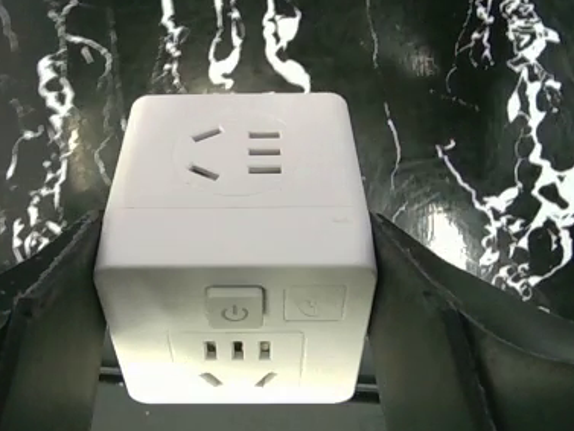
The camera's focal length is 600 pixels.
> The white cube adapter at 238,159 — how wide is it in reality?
57 millimeters
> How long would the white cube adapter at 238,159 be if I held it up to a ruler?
I'd guess 80 millimeters.
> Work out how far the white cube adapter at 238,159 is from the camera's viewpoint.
142 millimeters or so.
